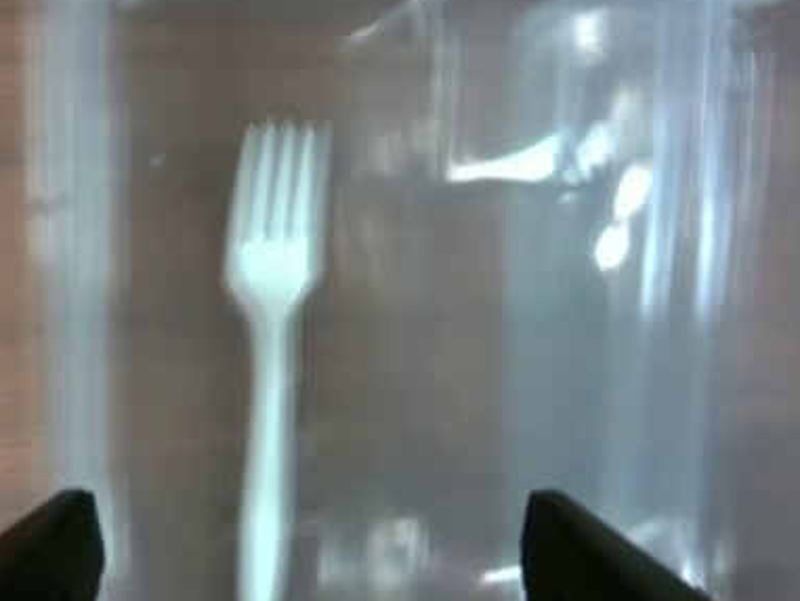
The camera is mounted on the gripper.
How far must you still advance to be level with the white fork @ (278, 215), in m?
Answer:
~0.144 metres
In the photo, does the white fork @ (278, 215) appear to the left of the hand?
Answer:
yes
